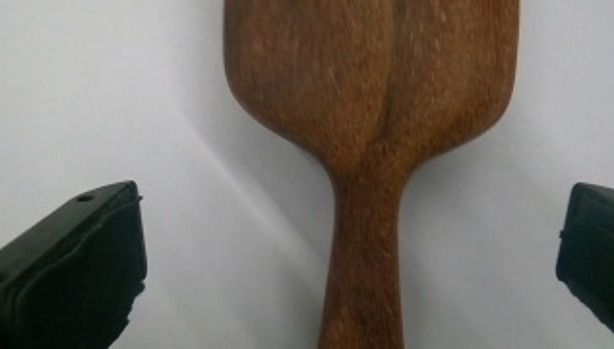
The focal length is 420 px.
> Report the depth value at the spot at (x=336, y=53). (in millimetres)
105 mm.
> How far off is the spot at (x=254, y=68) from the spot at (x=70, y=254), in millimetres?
63 mm.
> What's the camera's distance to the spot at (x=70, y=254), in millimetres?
64 mm.
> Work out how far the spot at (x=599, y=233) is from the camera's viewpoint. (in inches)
3.1 in.
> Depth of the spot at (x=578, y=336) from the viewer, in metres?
0.132 m.
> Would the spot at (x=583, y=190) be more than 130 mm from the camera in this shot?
No.
